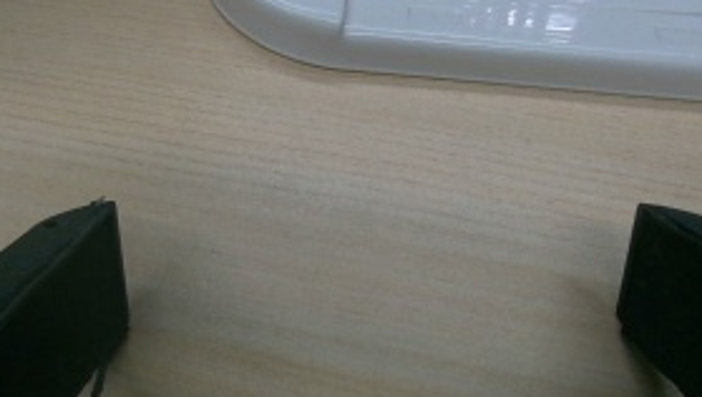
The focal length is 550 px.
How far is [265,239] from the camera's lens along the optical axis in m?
0.10

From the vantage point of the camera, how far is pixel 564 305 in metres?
0.10

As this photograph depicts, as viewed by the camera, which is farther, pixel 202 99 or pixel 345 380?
pixel 202 99

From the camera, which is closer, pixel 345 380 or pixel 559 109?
pixel 345 380

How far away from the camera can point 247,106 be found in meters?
0.12

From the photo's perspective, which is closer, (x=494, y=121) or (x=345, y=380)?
(x=345, y=380)

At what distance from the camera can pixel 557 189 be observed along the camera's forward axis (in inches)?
4.43

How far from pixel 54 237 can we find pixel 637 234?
8.1 cm

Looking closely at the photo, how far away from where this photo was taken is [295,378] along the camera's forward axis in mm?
93

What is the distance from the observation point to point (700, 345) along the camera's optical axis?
7.5cm

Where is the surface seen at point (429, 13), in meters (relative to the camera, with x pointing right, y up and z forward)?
(0.017, 0.040, 0.119)

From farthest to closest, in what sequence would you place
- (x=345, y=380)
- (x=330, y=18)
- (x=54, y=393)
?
(x=330, y=18), (x=345, y=380), (x=54, y=393)

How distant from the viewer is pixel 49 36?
0.12 meters

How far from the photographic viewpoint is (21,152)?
0.363 feet

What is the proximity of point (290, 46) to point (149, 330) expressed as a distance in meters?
0.07

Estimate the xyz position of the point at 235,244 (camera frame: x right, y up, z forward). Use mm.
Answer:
(-22, -9, 104)

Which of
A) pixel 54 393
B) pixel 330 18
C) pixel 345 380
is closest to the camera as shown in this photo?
pixel 54 393

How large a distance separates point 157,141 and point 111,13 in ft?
0.13

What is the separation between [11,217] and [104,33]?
1.93 inches

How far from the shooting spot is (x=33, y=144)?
0.366ft

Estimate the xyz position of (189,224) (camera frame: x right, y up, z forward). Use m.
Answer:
(-0.031, -0.005, 0.105)
